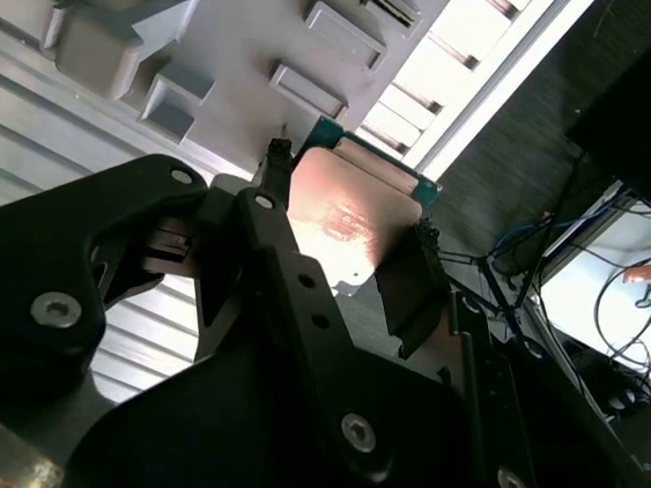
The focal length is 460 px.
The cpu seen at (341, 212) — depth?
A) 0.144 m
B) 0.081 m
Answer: A)
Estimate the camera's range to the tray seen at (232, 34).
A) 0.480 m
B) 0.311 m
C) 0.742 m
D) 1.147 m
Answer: B)
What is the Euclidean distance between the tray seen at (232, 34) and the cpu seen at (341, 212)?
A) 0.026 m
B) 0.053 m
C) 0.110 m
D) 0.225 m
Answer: D)
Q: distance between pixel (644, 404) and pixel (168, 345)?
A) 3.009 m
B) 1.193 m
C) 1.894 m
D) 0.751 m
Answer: C)
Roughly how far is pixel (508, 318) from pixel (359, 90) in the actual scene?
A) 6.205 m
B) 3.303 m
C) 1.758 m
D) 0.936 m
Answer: D)
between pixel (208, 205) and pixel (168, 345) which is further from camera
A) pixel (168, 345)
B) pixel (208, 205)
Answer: A)
